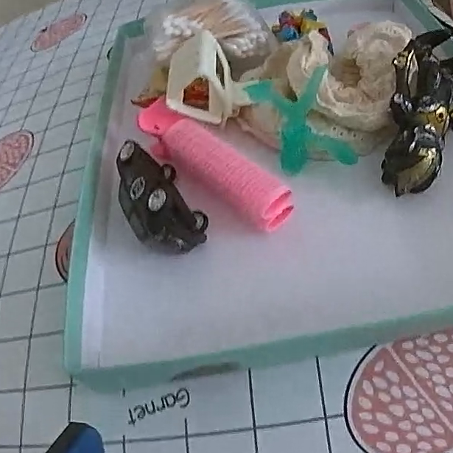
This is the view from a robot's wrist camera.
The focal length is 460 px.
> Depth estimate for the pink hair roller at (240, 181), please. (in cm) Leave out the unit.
20.6
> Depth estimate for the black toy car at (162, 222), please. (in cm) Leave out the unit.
19.8
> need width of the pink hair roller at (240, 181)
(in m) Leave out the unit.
0.022
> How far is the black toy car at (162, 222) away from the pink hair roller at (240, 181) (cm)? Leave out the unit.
4.0
